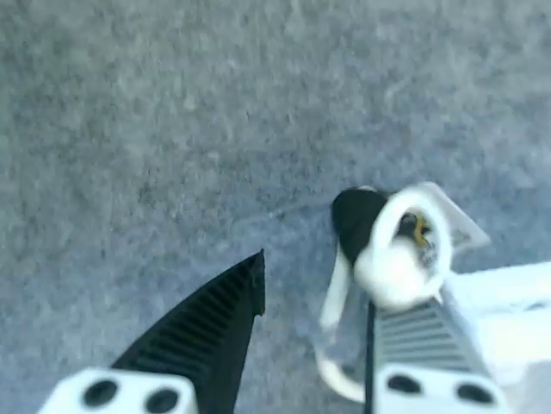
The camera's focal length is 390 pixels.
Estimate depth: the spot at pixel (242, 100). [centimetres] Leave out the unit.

13.4

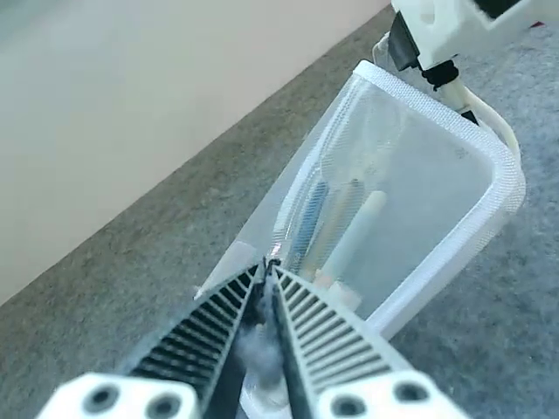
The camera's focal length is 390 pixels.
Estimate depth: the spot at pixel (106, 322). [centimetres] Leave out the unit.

32.9

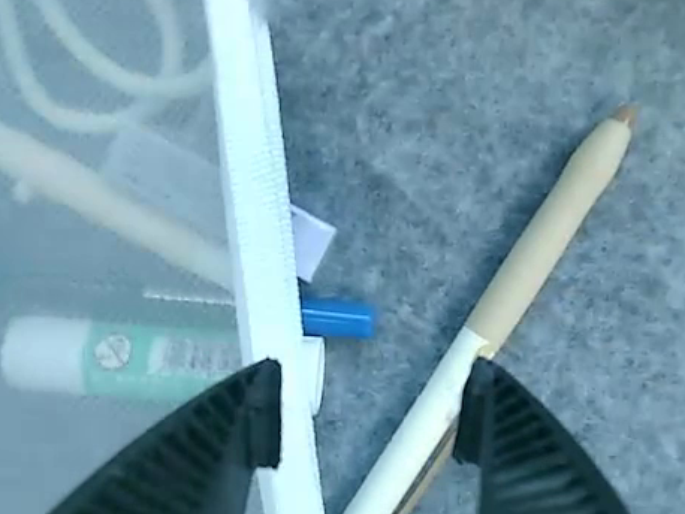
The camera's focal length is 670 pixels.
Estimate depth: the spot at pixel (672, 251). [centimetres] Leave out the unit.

18.0

